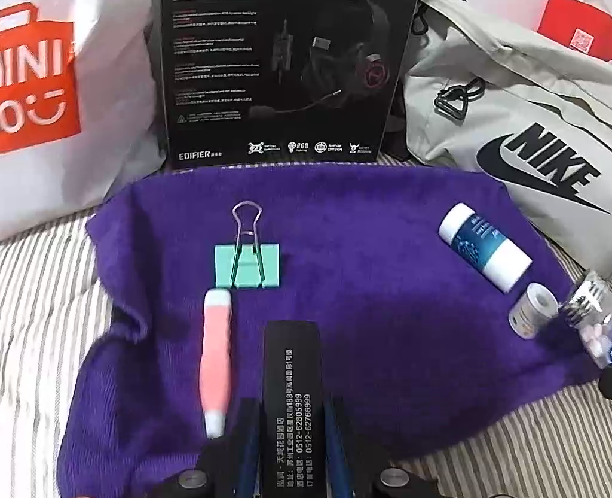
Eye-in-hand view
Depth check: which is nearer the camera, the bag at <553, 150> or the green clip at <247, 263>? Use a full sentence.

Comparing the bag at <553, 150> with the green clip at <247, 263>, the nearer to the camera is the green clip.

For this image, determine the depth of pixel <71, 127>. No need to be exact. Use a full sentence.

The camera depth at pixel <71, 127> is 8 inches.

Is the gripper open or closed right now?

It looks closed around the black printed object

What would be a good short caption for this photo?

Small everyday items on a purple cloth

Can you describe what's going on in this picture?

A purple cloth is spread over a striped surface, with a few small items on it, including a binder clip, a pink and white stick-like object and a white bottle with a blue label. Branded bags and a dark headset box stand behind it. A dark gripper reaches in from the bottom edge, with a black piece printed with pale writing at its middle.

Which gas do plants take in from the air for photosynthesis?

Carbon dioxide

